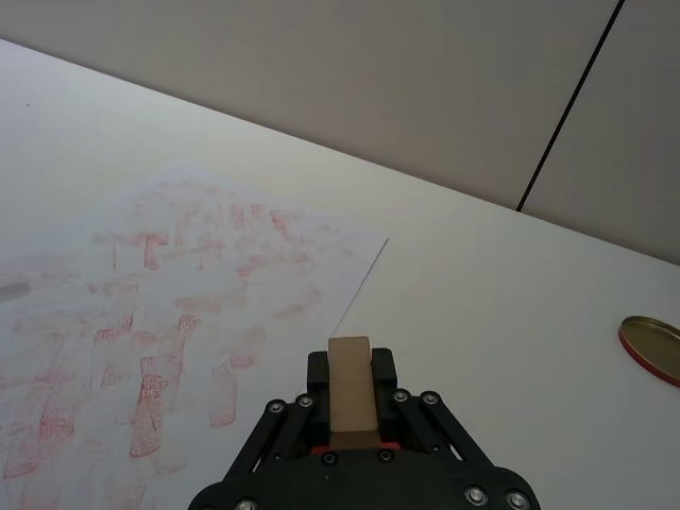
A string stretched from the spot at (256, 213) to the spot at (315, 290) would measure 10.1 cm.
Comparing the spot at (315, 290) and the spot at (90, 464), the more distant object is the spot at (315, 290).
Of the spot at (256, 213) and the spot at (292, 392), the shallower in depth is the spot at (292, 392).
The range from the camera to the spot at (240, 204) is 35.6 cm.
